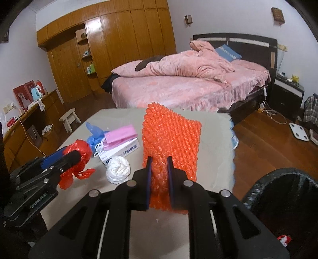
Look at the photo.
The estimated distance from the balled white bag at pixel (118, 172) to the grey table at pixel (214, 147) is 22.2cm.
From where the picture was taken, the grey table at pixel (214, 147) is about 26.7cm away.
The range from the camera to the crumpled red plastic bag at pixel (85, 153) is 14.8cm.
